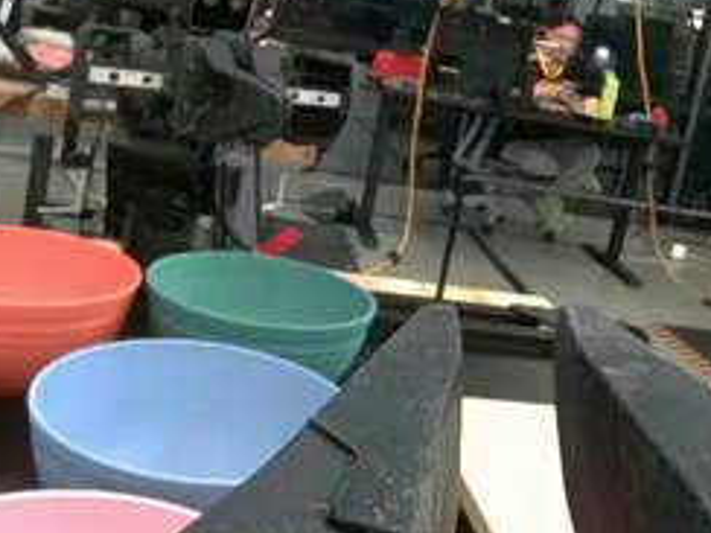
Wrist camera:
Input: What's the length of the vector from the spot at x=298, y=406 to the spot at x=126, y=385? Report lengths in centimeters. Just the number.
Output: 8.8
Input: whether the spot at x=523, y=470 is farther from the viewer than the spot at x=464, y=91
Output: No.
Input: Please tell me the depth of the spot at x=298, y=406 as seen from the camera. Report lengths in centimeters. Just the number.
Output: 51.0
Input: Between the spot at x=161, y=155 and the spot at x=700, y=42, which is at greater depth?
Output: spot at x=700, y=42
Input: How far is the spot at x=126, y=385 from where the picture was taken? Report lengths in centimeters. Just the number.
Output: 50.3
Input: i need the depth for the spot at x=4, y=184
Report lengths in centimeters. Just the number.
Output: 313.9
